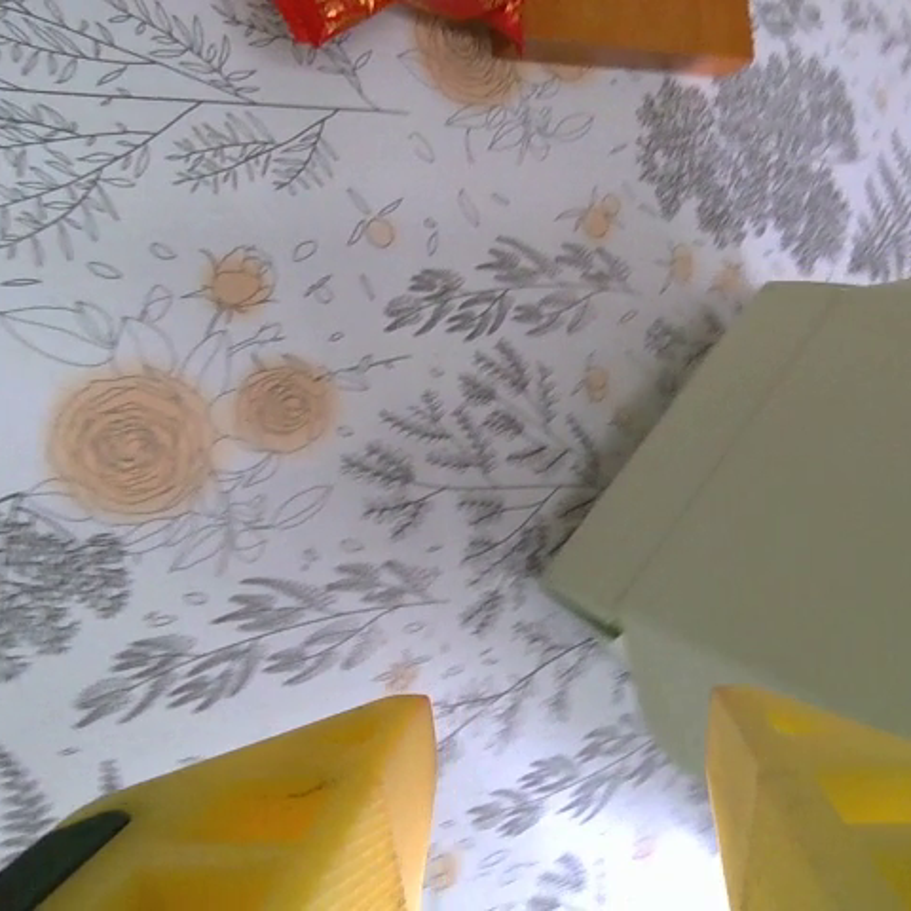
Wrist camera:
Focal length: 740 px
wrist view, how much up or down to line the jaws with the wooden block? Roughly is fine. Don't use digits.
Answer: up by ninety-four millimetres
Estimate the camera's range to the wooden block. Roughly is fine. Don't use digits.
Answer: two hundred eighty-nine millimetres
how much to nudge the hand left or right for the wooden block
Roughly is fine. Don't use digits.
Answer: right by forty-seven millimetres
